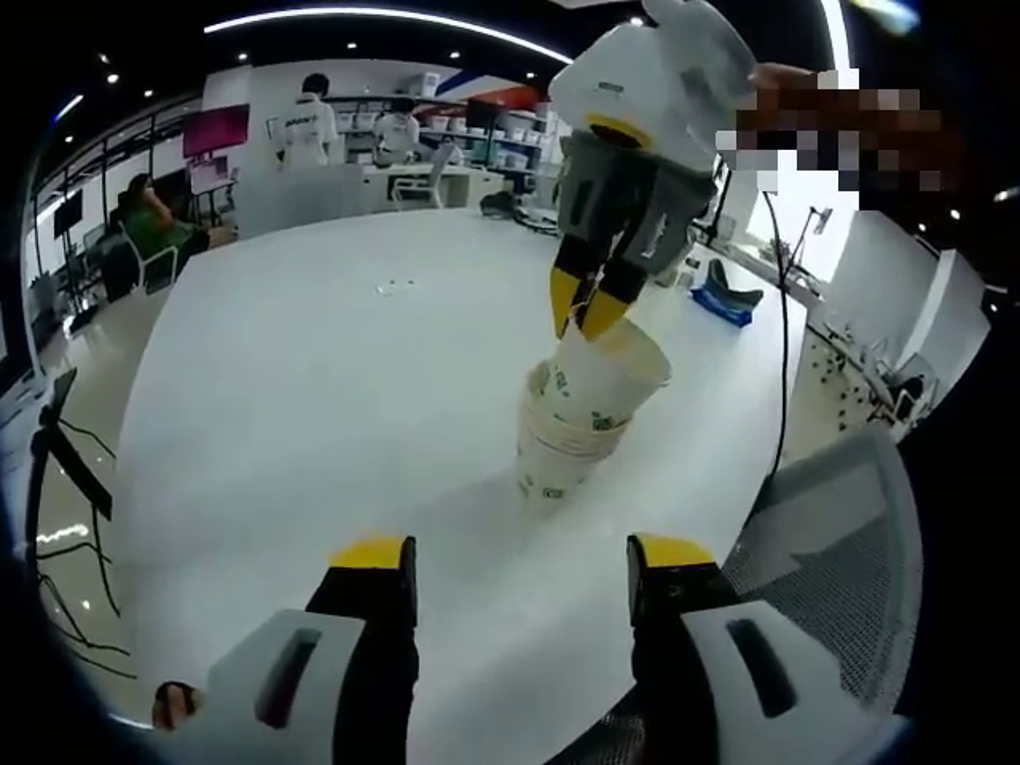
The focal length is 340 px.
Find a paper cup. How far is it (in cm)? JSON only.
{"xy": [600, 381], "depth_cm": 18.4}
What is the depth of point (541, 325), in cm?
50.4
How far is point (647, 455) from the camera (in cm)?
33.4
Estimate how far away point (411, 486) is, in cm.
26.1
